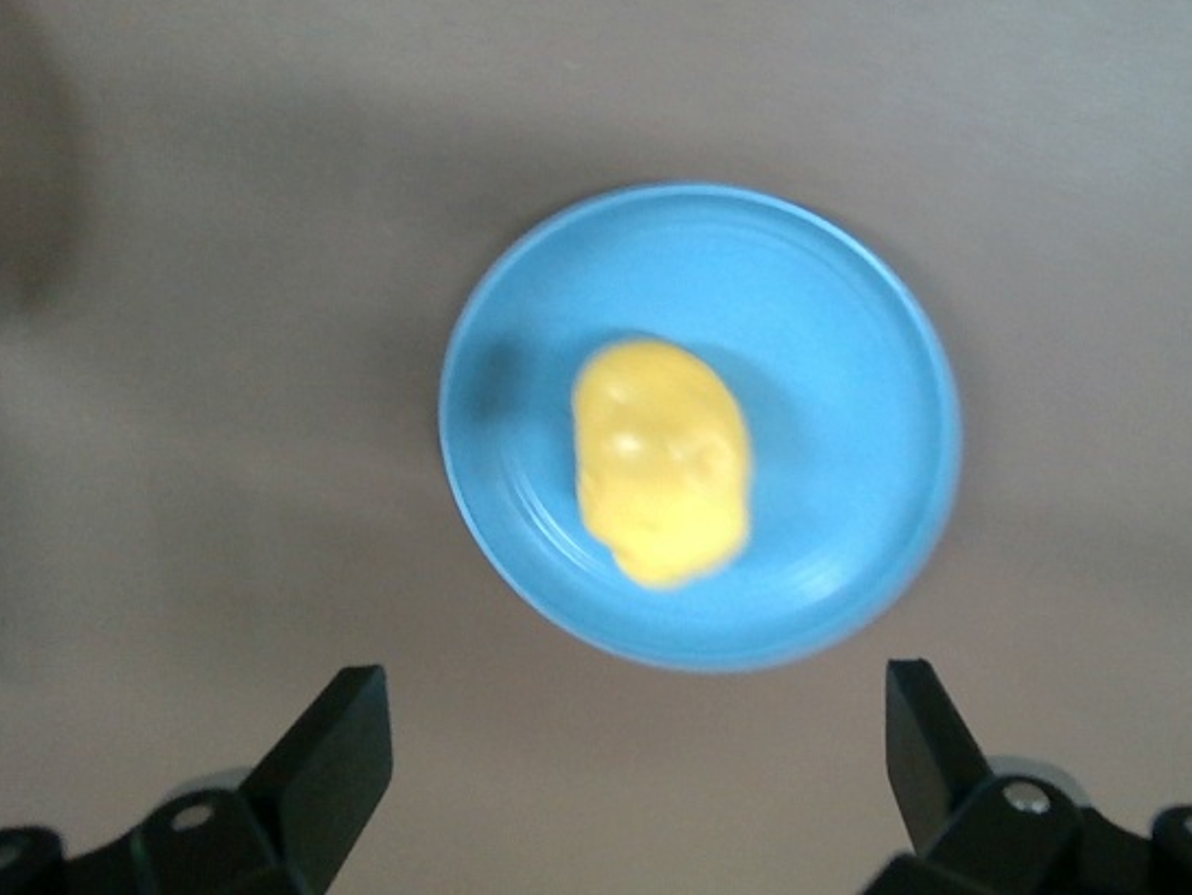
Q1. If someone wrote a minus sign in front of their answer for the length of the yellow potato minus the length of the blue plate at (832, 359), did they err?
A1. no

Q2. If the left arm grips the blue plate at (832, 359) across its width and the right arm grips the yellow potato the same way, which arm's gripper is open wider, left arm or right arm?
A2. left arm

